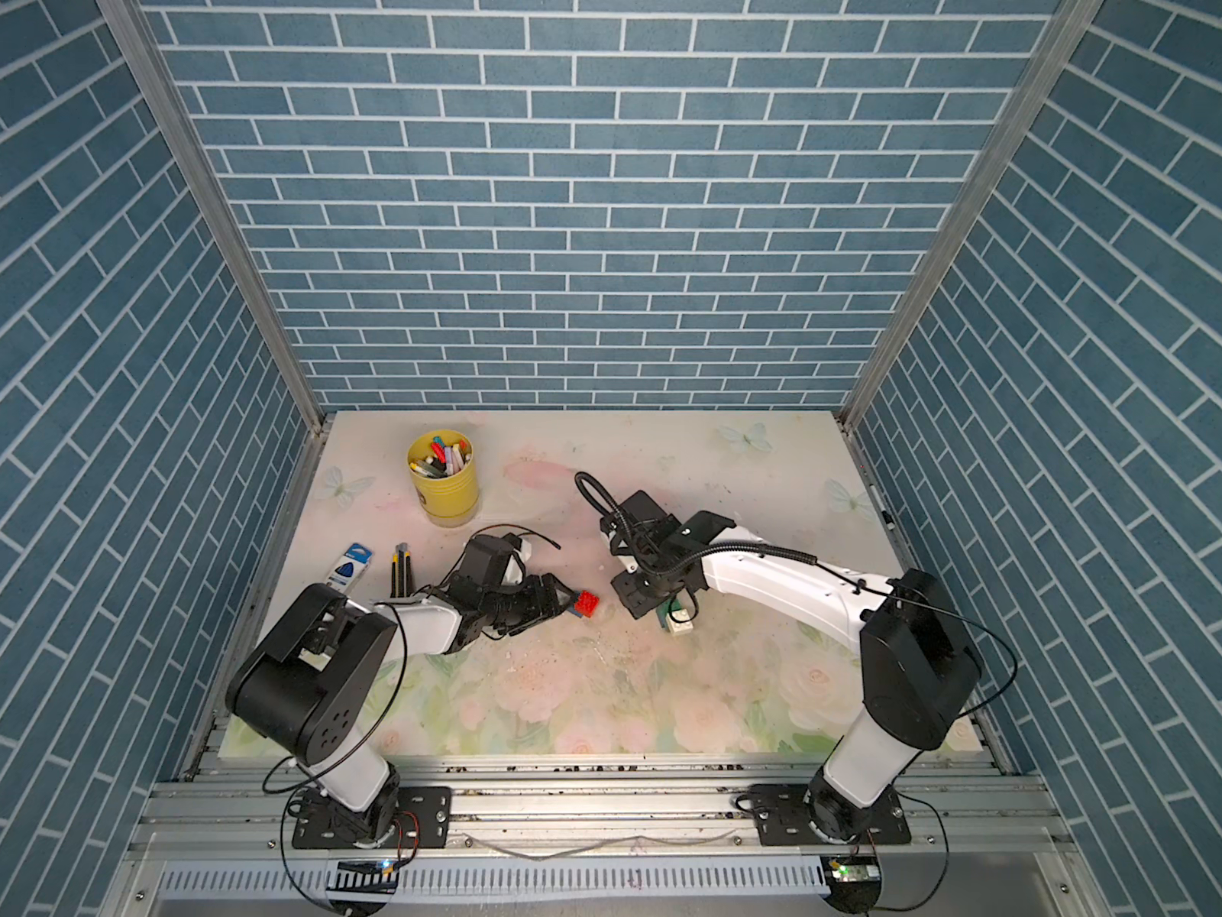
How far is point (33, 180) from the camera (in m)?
0.598
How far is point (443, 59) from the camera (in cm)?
75.8
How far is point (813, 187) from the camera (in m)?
0.893
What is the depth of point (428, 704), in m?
0.851
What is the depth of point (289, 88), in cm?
78.7
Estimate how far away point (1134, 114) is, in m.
0.656
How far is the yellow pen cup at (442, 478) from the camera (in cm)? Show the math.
Endpoints: (442, 430), (442, 526)
Actual size ≈ 17.2 cm
Size in the image = 526 - 430 = 96 px
Focal length ≈ 560 px
Distance = focal length · actual size / size in the image = 560 · 17.2 / 96 = 100.3 cm
